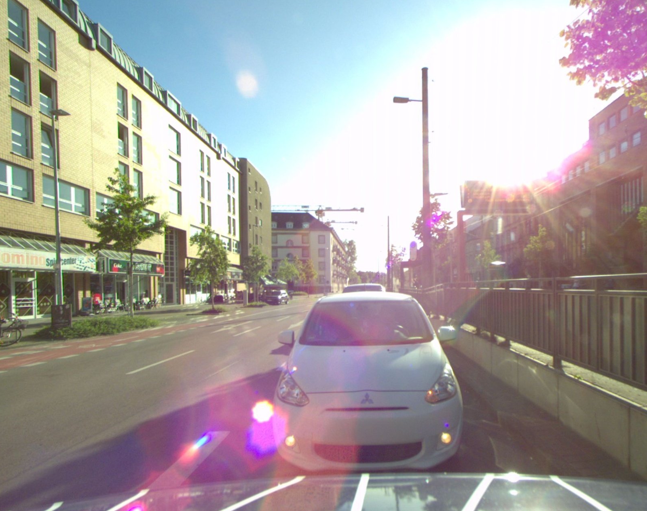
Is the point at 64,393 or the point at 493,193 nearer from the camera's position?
the point at 64,393

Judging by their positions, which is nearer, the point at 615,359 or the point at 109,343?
the point at 615,359

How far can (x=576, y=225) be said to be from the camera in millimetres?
42674

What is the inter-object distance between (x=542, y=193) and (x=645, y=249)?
23.7m

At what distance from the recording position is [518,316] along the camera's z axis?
454 centimetres

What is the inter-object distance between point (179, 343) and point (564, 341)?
1196 cm

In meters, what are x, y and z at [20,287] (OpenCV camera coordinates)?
(-15.73, 1.83, 21.44)

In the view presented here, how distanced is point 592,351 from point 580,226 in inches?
1949

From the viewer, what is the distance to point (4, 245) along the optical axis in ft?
64.0

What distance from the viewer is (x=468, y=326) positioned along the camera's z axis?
22.8ft

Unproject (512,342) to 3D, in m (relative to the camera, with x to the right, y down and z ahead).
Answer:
(2.62, 1.20, 4.70)

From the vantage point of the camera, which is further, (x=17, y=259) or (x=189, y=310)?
(x=189, y=310)

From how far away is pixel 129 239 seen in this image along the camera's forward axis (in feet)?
62.4

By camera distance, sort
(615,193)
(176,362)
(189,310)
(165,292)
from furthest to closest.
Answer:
(615,193) → (165,292) → (189,310) → (176,362)

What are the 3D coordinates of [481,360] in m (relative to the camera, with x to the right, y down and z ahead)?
(2.60, 1.69, 5.59)

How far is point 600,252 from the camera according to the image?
35.4 metres

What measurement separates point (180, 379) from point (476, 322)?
19.0ft

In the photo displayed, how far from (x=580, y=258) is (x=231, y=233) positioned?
45586 mm

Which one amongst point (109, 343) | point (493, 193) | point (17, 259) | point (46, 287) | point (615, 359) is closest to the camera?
point (615, 359)

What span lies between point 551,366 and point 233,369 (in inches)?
246

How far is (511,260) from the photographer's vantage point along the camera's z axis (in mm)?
65697

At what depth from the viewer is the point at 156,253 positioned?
107 ft

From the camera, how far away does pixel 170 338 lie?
14.3 meters
